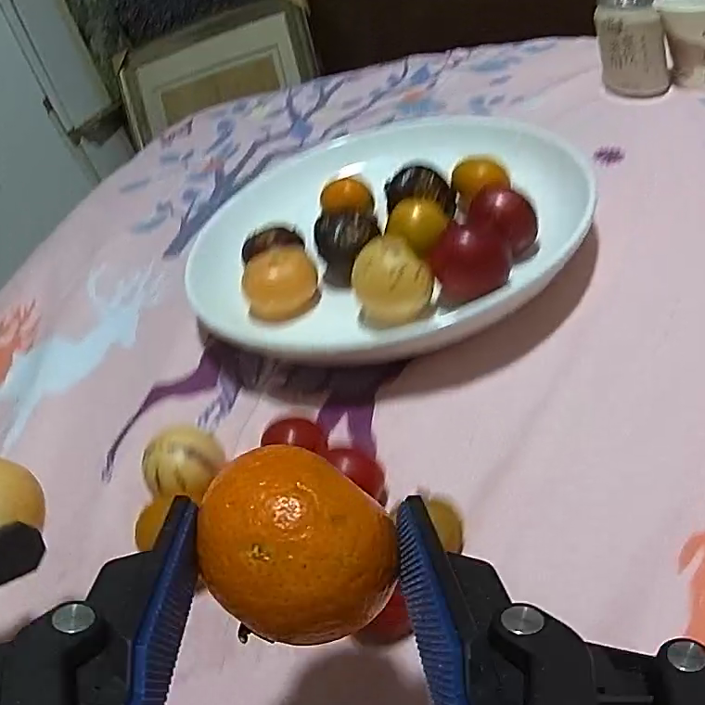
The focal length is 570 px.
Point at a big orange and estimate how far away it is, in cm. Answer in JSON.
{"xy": [299, 557], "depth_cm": 10.0}
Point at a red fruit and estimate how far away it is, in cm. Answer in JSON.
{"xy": [500, 210], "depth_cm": 27.7}
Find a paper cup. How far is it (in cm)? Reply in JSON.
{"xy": [691, 17], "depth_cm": 33.8}
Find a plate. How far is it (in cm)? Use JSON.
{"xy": [552, 172], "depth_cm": 32.4}
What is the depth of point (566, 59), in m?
0.504
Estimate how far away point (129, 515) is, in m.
0.274
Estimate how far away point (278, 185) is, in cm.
42.5
